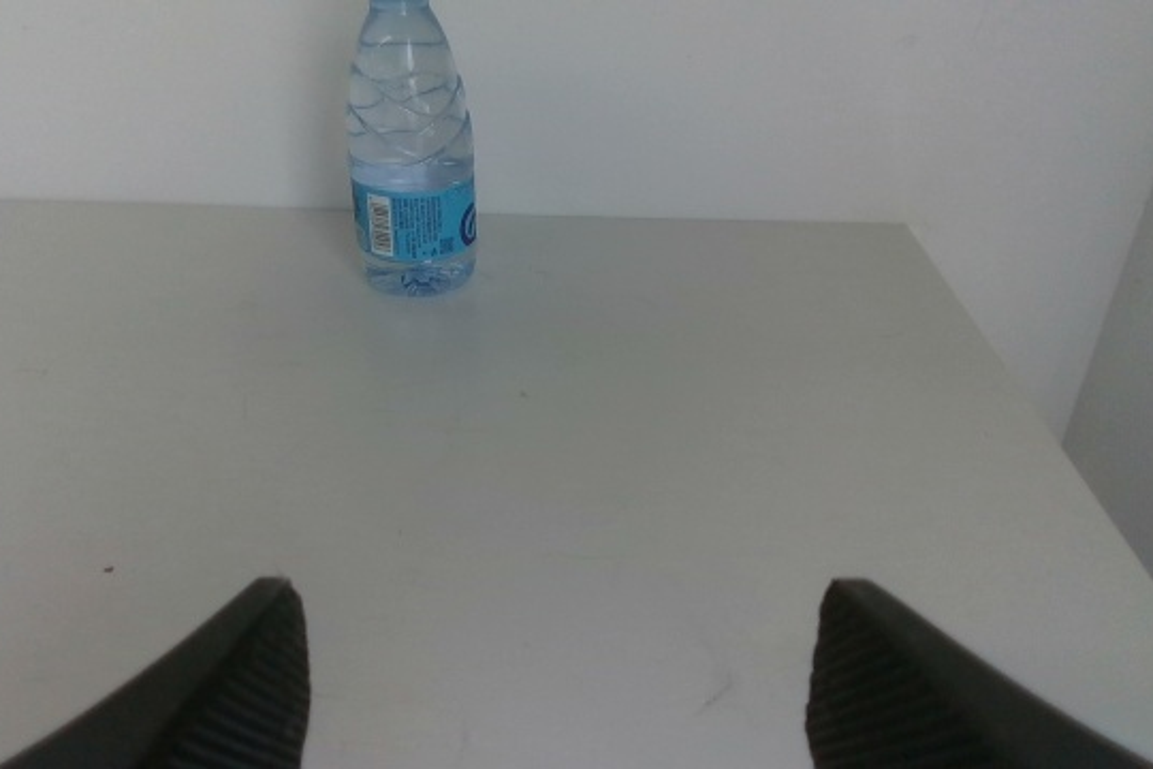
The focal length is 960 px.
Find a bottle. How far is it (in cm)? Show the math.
Position in the image: (408, 103)
Endpoints: (351, 151), (470, 141)
Size in pixels = √((470 - 351)² + (151 - 141)²) = 119 px
Actual size ≈ 6.2 cm
Depth = focal length × actual size / size in pixels = 960 × 6.2 / 119 = 50.0 cm
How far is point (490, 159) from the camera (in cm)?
62.3
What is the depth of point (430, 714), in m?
0.290
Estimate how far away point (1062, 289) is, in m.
0.642
